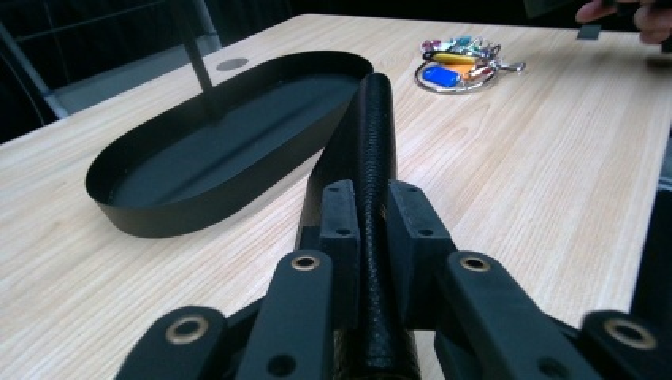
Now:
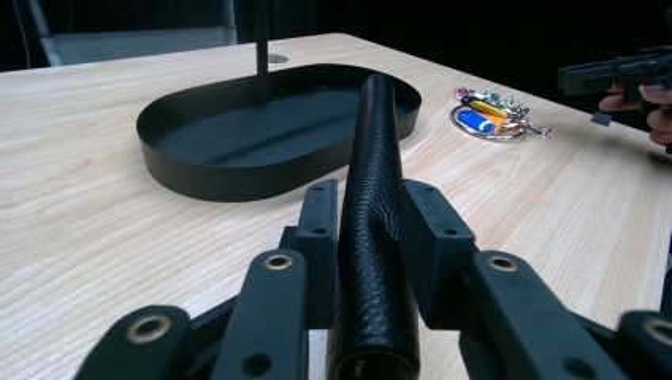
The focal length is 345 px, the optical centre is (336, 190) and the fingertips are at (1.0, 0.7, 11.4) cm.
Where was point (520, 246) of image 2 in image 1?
[484, 210]
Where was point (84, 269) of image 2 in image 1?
[51, 336]
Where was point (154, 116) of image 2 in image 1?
[103, 167]
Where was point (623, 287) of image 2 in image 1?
[600, 233]
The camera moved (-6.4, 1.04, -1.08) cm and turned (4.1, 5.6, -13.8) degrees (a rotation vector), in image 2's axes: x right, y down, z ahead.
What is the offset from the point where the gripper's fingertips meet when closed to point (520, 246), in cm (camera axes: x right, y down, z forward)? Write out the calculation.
Match in image 1: (484, 210)
Lens distortion: small
Without the rotation = (484, 210) rotated by (-4.1, -5.6, 13.8) degrees = (436, 264)
Parallax in x = 436 - 520 = -84 px
Pixels from centre = 436 - 336 = 100 px
Depth = (focal length * move right - pixels from centre * move ahead) / parallax = (345 * (-6.4) - 100 * (-1.08)) / (-84) = (-2208 - (-108)) / (-84) = -2100 / (-84) = 25.0 cm
Right of the camera = (x - centre x) * depth / focal length = (520 - 336) * 25.0 / 345 = 13.3 cm
Down from the camera = (y - centre y) * depth / focal length = (246 - 190) * 25.0 / 345 = 4.1 cm
From the fingertips = (right, down, depth) - fingertips = (13.3, 4.1, 25.0) - (1.0, 0.7, 11.4) = (12.3, 3.4, 13.6) cm
If I closed now, would that point be between the fingertips? no
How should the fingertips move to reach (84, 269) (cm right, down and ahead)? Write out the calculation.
Match in image 1: (51, 336)
Lens distortion: small
Without the rotation = (51, 336) rotated by (-4.1, -5.6, 13.8) degrees = (-55, 295)
Parallax in x = -55 - 84 = -139 px
Pixels from centre = -55 - 336 = -391 px
Depth = (focal length * move right - pixels from centre * move ahead) / parallax = (345 * (-6.4) - (-391) * (-1.08)) / (-139) = (-2208 - 422.28) / (-139) = -2630.28 / (-139) = 18.9 cm
Right of the camera ~ -14.0 cm
Down from the camera ~ 4.4 cm
From the fingertips = (right, down, depth) - fingertips = (-14.0, 4.4, 18.9) - (1.0, 0.7, 11.4) = (-15.0, 3.7, 7.5) cm
If I closed now, would that point be between the fingertips? no
